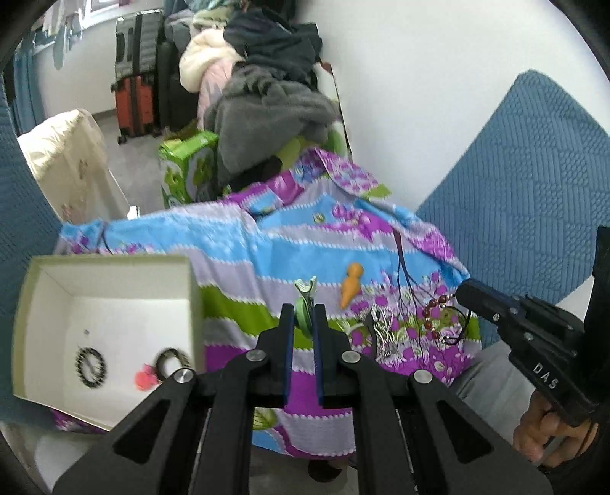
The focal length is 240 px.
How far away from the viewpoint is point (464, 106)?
0.362m

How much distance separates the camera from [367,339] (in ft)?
1.058

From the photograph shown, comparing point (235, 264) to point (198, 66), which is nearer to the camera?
point (235, 264)

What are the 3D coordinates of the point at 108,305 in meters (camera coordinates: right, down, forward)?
(-0.273, 0.077, 0.240)

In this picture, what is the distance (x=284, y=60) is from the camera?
0.562m

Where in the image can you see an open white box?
(187,305)

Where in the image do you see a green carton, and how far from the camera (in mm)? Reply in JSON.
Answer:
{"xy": [187, 168], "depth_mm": 594}

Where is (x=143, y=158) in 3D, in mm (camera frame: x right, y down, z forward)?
(-890, -522, 1022)

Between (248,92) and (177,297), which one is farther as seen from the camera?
(248,92)

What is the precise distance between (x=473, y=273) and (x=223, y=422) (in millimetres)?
488

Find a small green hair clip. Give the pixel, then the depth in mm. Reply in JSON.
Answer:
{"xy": [306, 305], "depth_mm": 127}

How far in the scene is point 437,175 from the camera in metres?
0.497

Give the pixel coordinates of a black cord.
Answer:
(439, 316)

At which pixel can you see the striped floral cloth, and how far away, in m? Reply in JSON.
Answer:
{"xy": [267, 244], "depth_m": 0.354}

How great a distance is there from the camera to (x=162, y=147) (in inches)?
21.53

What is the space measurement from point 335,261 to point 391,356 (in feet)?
0.600

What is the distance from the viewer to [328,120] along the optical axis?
0.537 m

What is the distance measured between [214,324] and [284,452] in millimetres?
212

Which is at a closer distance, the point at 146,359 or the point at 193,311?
the point at 193,311

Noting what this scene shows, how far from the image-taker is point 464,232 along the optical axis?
15.37 inches

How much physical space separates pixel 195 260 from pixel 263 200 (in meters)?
0.332

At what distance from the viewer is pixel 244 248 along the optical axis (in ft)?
1.095
